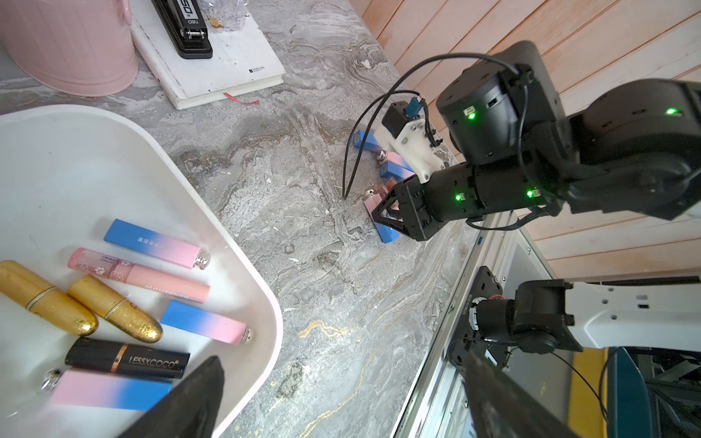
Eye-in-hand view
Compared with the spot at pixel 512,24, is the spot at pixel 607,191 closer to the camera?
Yes.

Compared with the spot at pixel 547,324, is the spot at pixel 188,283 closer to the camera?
Yes.

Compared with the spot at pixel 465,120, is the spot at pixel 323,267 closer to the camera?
No.

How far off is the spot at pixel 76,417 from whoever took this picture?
0.184 m.

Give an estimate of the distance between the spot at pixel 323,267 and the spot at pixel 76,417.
0.237 m.

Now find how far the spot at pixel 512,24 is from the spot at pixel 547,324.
0.470 m.

